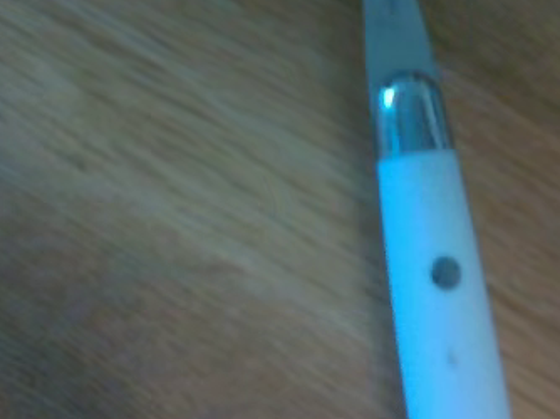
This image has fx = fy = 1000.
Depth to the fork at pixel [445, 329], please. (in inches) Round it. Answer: 6 in
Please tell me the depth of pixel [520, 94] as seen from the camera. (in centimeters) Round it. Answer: 17 cm
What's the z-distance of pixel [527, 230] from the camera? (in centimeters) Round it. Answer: 17 cm
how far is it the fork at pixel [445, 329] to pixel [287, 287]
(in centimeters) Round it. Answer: 3 cm
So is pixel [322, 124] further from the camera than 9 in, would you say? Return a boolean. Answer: False
